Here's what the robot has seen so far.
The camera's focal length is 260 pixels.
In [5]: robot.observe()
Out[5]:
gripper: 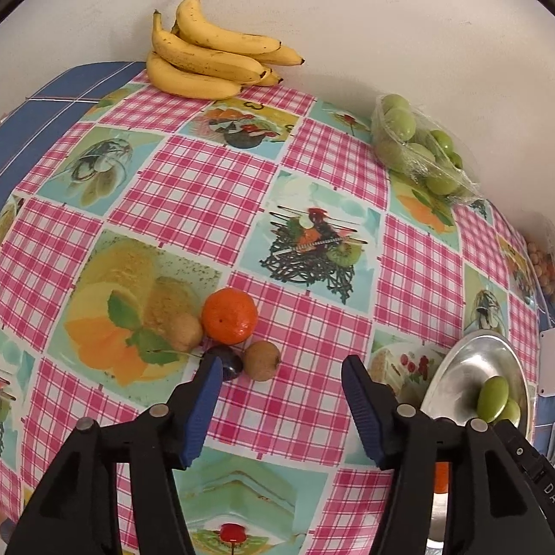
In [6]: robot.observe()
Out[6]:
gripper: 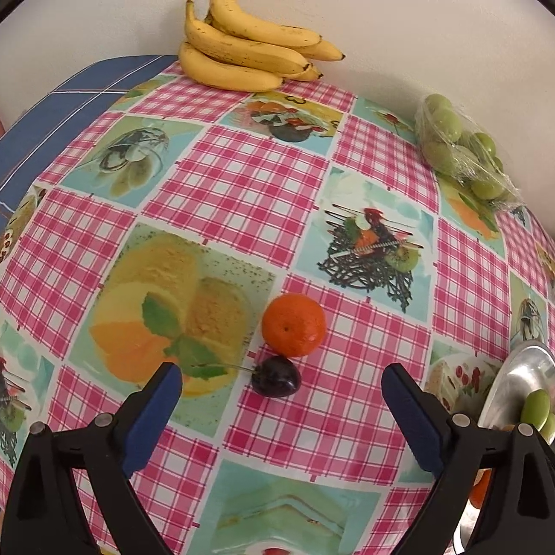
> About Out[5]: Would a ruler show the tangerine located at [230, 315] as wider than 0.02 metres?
yes
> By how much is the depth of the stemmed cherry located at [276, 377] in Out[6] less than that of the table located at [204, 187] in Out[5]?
0.083 metres
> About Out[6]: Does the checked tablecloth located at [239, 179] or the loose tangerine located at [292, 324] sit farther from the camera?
the checked tablecloth
